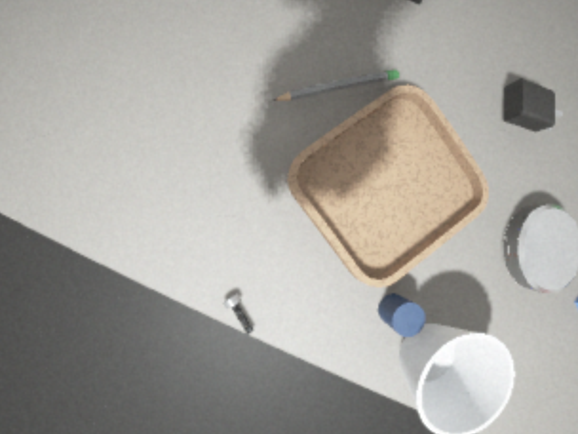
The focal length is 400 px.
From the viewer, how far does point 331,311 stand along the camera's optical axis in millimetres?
347

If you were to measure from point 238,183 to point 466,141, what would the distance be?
0.710ft

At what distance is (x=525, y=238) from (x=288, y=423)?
3.497 feet

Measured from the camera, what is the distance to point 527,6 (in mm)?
368

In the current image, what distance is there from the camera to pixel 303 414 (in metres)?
1.154

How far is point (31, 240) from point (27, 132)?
989 mm

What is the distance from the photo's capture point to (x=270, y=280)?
13.59 inches

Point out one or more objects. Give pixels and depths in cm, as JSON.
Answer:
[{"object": "tray", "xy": [388, 185], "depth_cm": 35.0}, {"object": "can", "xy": [542, 248], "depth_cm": 32.3}, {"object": "plug", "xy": [529, 105], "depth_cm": 32.3}, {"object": "cup", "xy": [457, 377], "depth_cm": 32.9}, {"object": "bolt", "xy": [238, 313], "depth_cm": 33.2}, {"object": "cylinder", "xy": [402, 315], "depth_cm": 30.4}]

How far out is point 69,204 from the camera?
338mm

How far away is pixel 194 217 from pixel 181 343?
3.006 ft

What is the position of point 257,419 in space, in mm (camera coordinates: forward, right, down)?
(1146, -97, 632)

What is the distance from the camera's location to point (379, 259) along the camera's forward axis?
0.347 meters

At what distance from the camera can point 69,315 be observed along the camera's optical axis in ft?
3.694

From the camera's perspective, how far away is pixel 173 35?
347mm

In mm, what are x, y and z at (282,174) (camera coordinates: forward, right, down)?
(348, -6, -37)
